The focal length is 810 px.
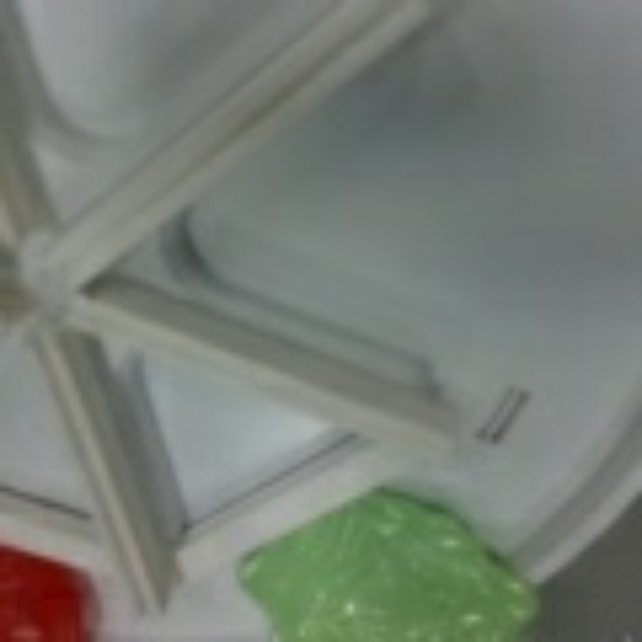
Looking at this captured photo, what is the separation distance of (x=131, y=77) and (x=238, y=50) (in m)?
0.021

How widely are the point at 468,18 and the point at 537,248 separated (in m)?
0.045

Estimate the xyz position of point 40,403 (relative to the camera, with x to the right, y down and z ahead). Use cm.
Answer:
(-7.3, 1.4, 19.4)

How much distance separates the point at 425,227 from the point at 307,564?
0.316ft

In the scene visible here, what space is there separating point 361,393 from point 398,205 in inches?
1.52

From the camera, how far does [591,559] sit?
0.218 m

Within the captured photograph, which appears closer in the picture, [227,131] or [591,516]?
[227,131]

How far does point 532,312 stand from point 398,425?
0.036 m

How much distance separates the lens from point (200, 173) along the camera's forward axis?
5.54 inches

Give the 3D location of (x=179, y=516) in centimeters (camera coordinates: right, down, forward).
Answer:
(-4.3, 4.3, 20.8)

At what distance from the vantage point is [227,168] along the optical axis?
5.47 inches

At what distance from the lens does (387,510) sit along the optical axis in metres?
0.198

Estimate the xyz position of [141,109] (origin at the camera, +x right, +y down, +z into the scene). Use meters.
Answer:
(-0.038, -0.044, 0.151)

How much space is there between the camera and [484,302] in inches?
6.58

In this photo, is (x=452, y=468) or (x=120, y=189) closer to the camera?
(x=120, y=189)

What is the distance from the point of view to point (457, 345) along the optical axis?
0.567 feet

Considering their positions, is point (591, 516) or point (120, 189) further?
point (591, 516)

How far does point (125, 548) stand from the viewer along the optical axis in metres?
0.193

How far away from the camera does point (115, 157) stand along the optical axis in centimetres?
15.3

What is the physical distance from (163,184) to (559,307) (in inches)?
3.21

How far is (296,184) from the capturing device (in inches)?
6.27
